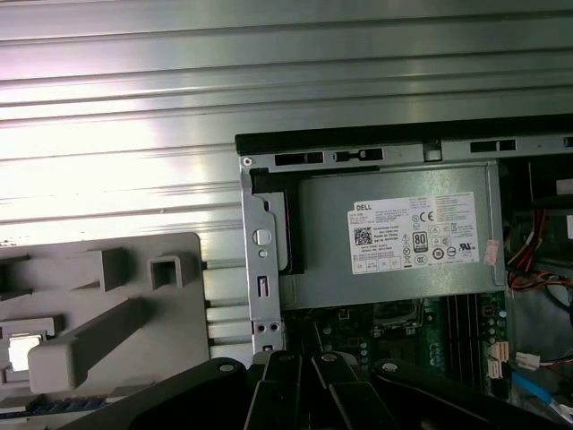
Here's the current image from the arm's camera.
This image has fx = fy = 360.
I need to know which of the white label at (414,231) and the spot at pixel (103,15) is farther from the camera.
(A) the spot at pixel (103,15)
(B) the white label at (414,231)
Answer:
A
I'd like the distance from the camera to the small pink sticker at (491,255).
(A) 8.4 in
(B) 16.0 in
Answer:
A
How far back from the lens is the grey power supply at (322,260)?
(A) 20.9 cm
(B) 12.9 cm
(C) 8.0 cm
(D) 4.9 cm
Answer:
A
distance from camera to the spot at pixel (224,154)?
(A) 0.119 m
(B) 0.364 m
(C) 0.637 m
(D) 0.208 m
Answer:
B
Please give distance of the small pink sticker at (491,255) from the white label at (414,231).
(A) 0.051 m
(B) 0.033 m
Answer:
A
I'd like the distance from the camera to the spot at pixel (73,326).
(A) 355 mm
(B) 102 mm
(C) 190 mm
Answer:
A
